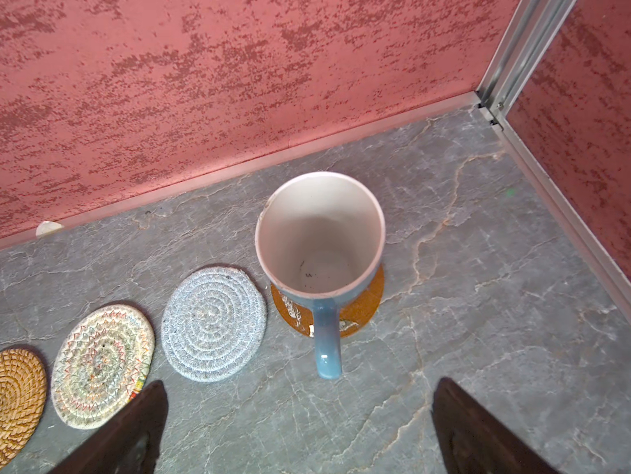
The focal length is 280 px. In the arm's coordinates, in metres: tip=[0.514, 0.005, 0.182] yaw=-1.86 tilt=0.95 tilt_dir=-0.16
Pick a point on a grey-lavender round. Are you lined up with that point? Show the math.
Grey-lavender round: at (214, 323)
Going straight down, the gripper lands at: (327, 393)
Gap right in the picture ≈ -0.106 m
Gap up in the picture ≈ 0.058 m
Picture right, in the arm's axes = (cos(yaw), sin(yaw)) = (cos(-1.86), sin(-1.86)) = (-0.285, -0.958)
Picture up, in the arm's axes = (-sin(yaw), cos(yaw)) = (0.958, -0.285)
Move = gap right × picture right + gap up × picture up = -0.106 × (-0.285, -0.958) + 0.058 × (0.958, -0.285) = (0.086, 0.085) m
Target = tip + move = (0.514, 0.005) + (0.086, 0.085) = (0.600, 0.090) m
Distance to move = √(0.086² + 0.085²) = 0.121 m
Lined up (within 0.02 m)? 0.121 ≥ 0.02, so no
